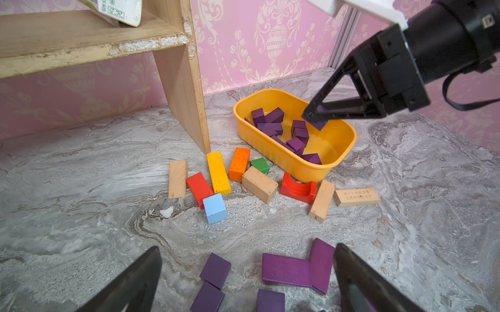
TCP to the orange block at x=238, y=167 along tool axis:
21.6 cm
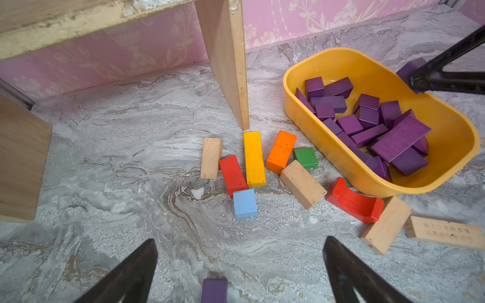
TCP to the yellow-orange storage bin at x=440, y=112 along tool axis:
17.5 cm
